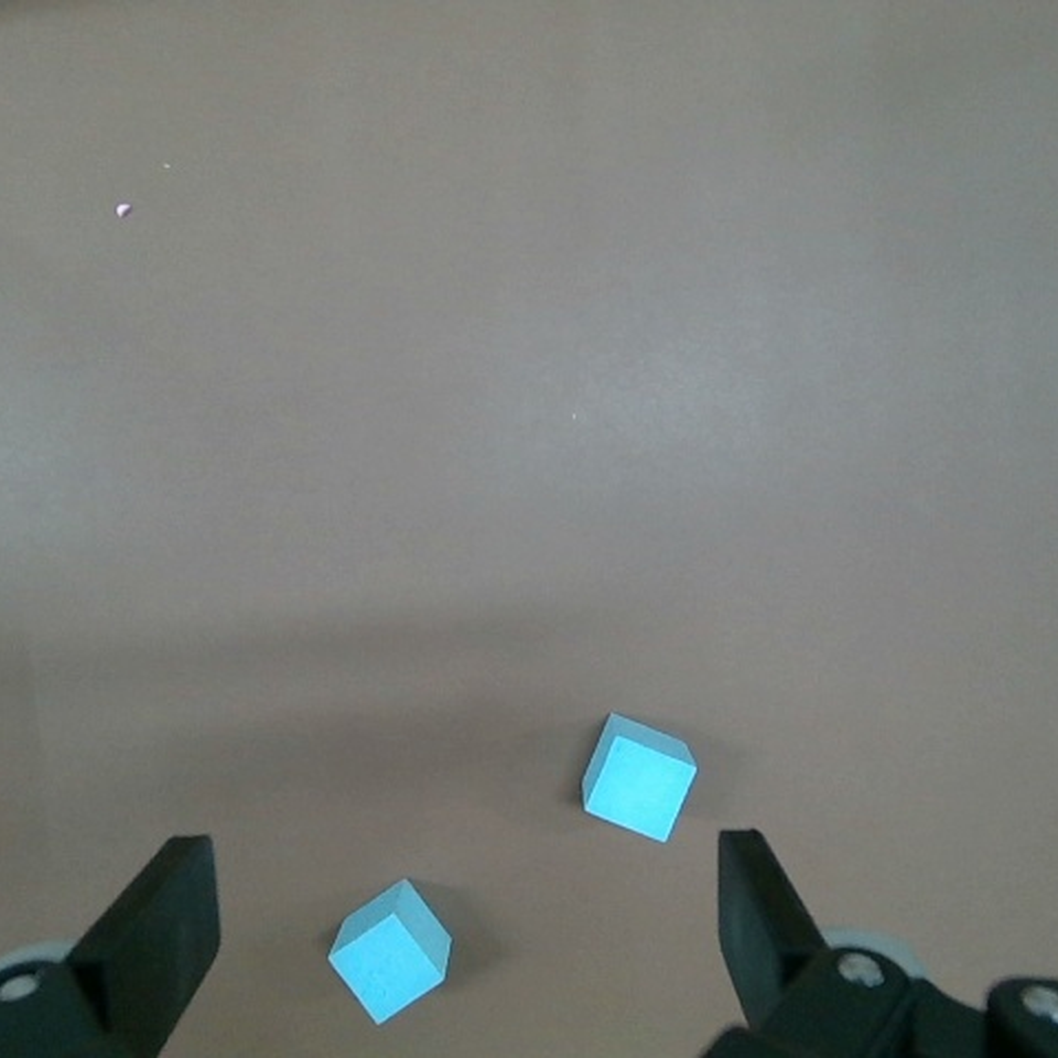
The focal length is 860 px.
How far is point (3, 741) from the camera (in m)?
0.660
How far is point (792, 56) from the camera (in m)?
0.615
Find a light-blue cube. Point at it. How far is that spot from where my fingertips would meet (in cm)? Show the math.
Where the fingertips would meet: at (469, 843), depth ≈ 16.4 cm
Light-blue cube: at (391, 953), depth ≈ 59.8 cm
Ahead = object depth − fingertip depth = 59.8 − 16.4 = 43.4 cm
Right of the fingertips ≈ -8.4 cm
Down from the fingertips ≈ 23.7 cm
Distance = √(ahead² + right² + down²) = √(43.4² + (-8.4)² + 23.7²) = 50.2 cm
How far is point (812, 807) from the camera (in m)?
0.646
